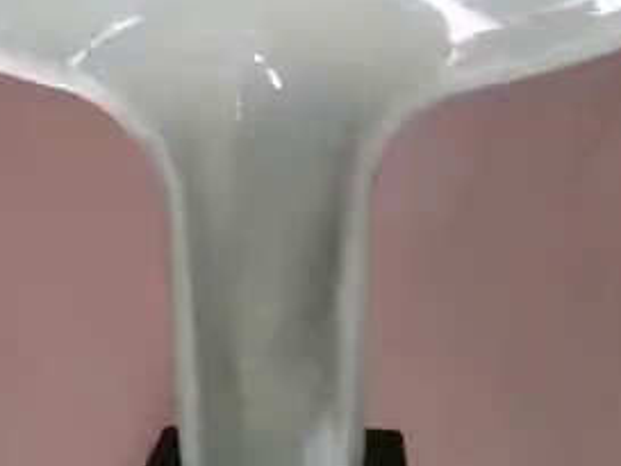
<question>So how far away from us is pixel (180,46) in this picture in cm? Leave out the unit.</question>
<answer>13.7</answer>
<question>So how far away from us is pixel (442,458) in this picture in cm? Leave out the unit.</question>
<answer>59.3</answer>
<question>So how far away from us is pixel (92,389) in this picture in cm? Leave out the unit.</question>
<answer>68.7</answer>
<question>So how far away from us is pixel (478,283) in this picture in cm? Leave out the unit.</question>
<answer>50.8</answer>
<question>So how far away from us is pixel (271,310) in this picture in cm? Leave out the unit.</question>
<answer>13.6</answer>
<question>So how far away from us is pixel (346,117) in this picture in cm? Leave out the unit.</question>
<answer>13.6</answer>
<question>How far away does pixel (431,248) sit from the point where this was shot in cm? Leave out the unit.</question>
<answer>50.7</answer>
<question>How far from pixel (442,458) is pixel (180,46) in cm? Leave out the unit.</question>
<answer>50.1</answer>
